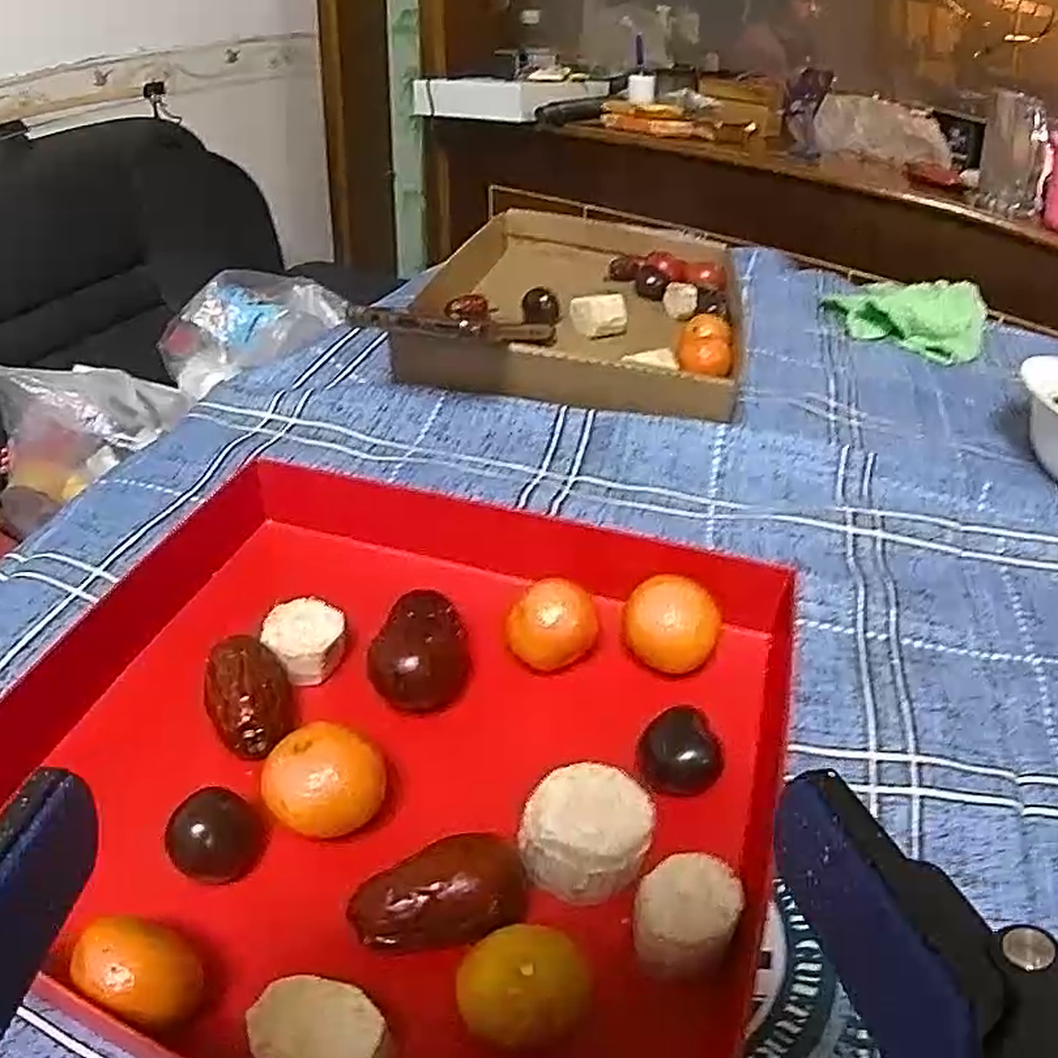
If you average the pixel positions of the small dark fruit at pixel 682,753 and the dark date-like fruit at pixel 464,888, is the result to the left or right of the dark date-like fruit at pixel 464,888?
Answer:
right
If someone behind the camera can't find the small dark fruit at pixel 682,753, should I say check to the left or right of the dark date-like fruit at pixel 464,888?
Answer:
right
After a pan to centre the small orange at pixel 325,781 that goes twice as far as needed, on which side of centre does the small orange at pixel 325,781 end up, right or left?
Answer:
right
